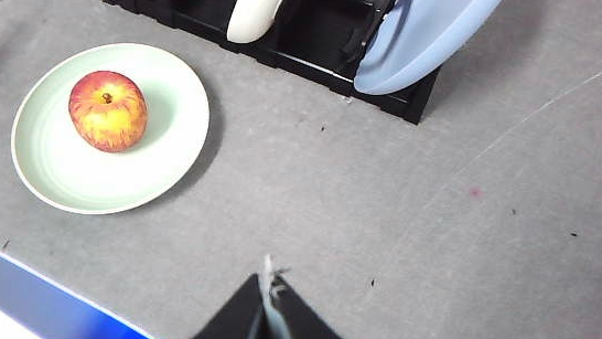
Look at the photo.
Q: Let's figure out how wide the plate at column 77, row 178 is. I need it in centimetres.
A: 20 centimetres
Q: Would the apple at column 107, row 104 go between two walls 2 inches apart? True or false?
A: False.
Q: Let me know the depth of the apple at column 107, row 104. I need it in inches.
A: Somewhere near 18 inches.
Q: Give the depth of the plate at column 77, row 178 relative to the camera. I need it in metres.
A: Around 0.49 metres.
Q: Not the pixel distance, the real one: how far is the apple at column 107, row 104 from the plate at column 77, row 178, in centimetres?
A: My estimate is 9 centimetres.
